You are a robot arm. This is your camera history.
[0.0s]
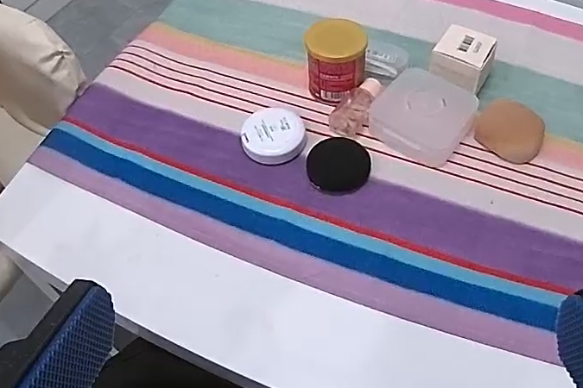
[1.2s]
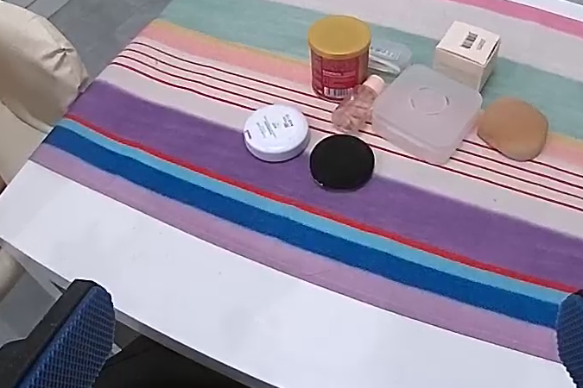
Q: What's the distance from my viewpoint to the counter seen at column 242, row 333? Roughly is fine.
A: 35 cm
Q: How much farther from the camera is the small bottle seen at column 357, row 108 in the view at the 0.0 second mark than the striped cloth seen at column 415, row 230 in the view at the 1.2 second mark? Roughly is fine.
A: 7 cm
